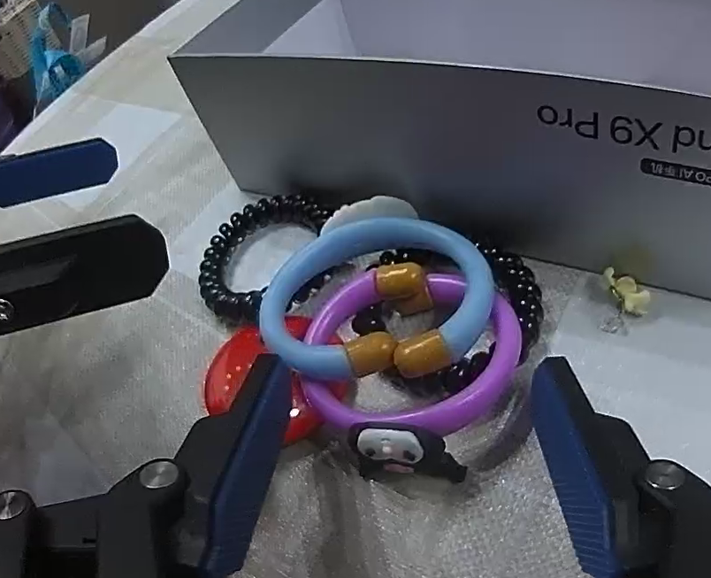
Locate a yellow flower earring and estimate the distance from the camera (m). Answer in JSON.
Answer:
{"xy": [621, 293], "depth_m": 0.129}

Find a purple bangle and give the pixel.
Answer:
[444, 408]

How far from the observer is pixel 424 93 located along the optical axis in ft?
0.401

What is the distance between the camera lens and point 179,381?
164mm

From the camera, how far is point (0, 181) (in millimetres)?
165

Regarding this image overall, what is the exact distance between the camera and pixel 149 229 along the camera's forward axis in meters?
0.111

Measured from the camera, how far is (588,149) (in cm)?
11.0

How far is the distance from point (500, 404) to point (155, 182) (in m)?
0.183

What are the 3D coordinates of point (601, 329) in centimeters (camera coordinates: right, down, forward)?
(6.4, 1.2, 13.3)

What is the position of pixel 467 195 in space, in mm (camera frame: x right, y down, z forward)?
(30, -25, 144)

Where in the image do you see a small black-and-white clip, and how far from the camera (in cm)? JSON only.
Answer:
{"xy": [400, 448], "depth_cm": 11.1}

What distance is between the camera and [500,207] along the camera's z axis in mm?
141

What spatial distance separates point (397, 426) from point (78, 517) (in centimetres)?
6.6

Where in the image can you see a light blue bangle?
(306, 268)

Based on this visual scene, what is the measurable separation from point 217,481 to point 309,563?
0.053m

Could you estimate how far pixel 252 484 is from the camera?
92 mm

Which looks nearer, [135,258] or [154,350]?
[135,258]

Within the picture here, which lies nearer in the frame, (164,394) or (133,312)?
(164,394)

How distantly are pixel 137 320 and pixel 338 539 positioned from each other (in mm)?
108

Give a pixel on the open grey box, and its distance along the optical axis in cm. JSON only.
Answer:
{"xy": [488, 134], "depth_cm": 12.2}

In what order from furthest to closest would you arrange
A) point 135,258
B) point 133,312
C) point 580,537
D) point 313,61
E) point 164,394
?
point 133,312 > point 164,394 > point 313,61 > point 135,258 > point 580,537

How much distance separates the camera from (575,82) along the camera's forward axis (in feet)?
0.322
